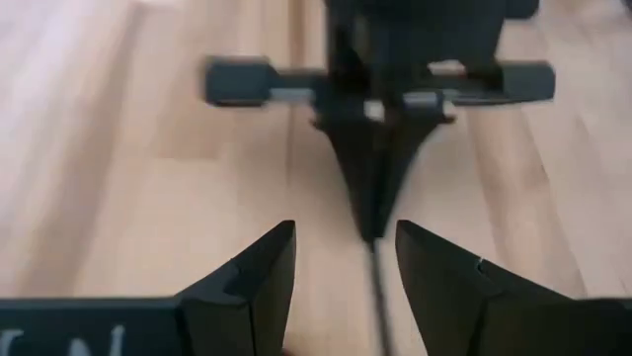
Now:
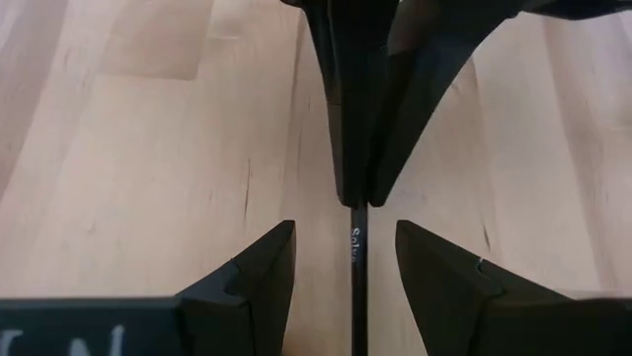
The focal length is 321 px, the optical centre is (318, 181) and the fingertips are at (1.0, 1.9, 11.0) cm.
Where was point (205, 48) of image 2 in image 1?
[223, 139]
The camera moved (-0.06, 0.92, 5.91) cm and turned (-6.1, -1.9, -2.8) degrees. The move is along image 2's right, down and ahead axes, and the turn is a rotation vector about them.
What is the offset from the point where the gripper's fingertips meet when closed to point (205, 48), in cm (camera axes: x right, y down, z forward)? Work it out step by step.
In image 1: (223, 139)
Lens distortion: small
Without the rotation = (223, 139) rotated by (6.1, 1.9, 2.8) degrees = (236, 100)
Parallax in y = 100 - 48 = 52 px
Pixels from centre = 100 - 181 = -81 px
Depth = (focal length * move down - pixels from centre * move ahead) / parallax = (321 * 0.92 - (-81) * 5.91) / 52 = (295.32 - (-478.71)) / 52 = 774.03 / 52 = 14.9 cm
Right of the camera = (x - centre x) * depth / focal length = (205 - 318) * 14.9 / 321 = -5.2 cm
Down from the camera = (y - centre y) * depth / focal length = (48 - 181) * 14.9 / 321 = -6.2 cm
From the fingertips = (right, down, depth) - fingertips = (-5.2, -6.2, 14.9) - (1.0, 1.9, 11.0) = (-6.2, -8.1, 3.9) cm
Between the fingers? no
